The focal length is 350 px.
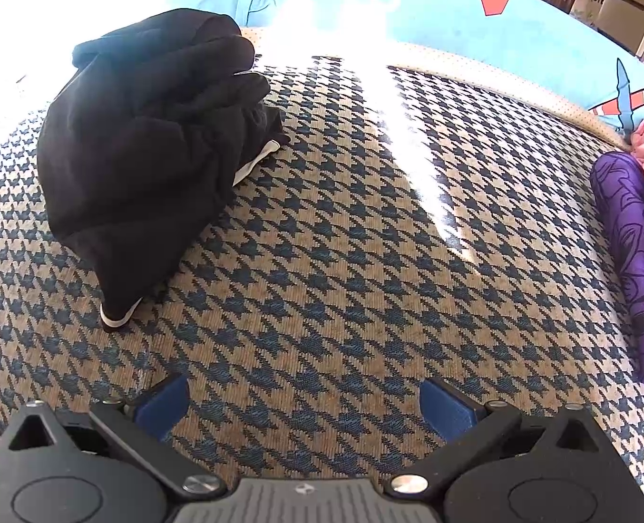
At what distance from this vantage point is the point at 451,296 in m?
0.22

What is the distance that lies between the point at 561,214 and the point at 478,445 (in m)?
0.31

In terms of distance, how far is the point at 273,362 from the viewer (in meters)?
0.18

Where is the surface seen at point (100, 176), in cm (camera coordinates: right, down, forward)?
(-12.5, -5.2, 17.1)

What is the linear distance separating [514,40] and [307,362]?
0.51 m

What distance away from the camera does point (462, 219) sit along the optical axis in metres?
0.26

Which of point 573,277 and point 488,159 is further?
point 488,159

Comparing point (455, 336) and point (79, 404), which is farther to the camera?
point (455, 336)

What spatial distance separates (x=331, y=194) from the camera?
26.5 centimetres

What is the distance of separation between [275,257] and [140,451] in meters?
0.18

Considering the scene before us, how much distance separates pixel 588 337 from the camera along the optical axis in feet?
0.69

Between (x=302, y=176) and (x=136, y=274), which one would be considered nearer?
(x=136, y=274)

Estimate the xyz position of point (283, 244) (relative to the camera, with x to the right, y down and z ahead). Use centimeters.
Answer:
(-2.5, -1.2, 23.5)

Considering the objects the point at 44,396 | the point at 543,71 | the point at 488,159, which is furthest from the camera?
the point at 543,71

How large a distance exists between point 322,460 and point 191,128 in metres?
0.21

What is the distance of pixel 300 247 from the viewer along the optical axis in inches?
9.21

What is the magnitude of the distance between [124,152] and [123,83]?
0.168ft

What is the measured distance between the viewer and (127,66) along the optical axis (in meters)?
0.18

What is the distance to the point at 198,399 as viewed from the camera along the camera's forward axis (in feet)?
0.55

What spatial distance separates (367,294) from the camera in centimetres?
21.7

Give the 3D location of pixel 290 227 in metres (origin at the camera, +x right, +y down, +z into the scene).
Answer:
(-0.021, -0.024, 0.244)

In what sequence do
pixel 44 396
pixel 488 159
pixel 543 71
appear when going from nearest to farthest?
pixel 44 396 < pixel 488 159 < pixel 543 71

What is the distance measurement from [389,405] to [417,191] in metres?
0.17
